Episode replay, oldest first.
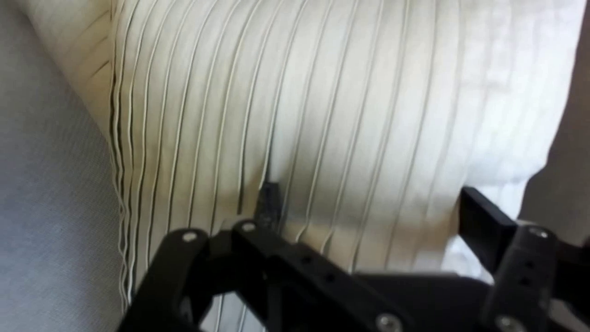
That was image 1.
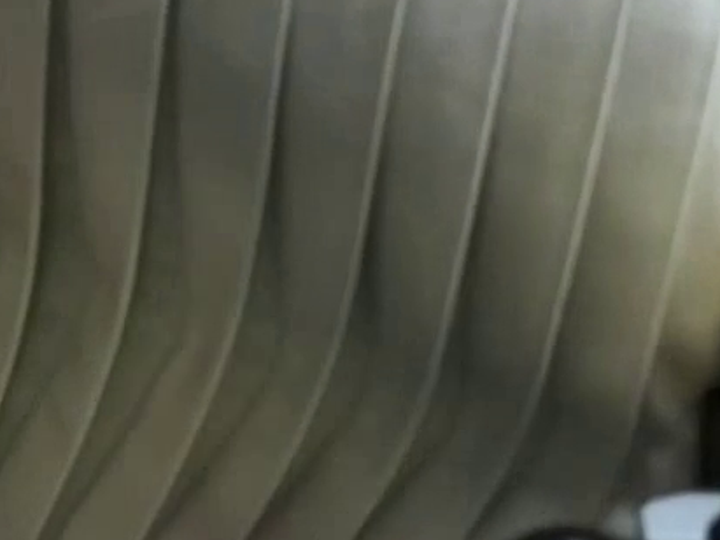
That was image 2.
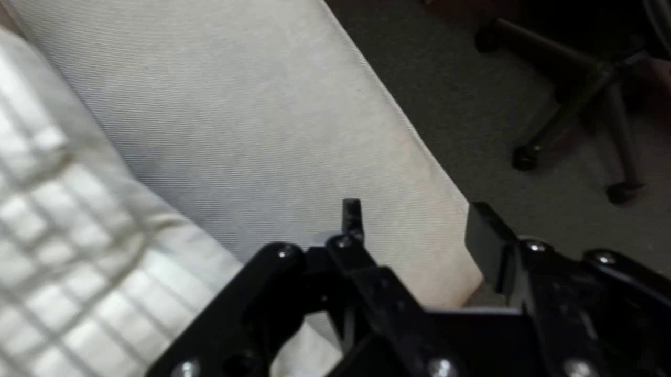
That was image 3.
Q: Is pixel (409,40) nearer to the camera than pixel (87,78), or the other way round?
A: pixel (87,78)
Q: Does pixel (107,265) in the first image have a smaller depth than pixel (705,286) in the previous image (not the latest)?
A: No
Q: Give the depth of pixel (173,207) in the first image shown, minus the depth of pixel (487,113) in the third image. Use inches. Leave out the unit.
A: -39.2
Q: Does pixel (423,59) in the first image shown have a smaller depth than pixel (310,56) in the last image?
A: Yes
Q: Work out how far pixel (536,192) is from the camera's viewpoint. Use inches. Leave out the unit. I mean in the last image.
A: 45.4
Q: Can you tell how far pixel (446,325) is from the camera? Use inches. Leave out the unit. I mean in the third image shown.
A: 3.5
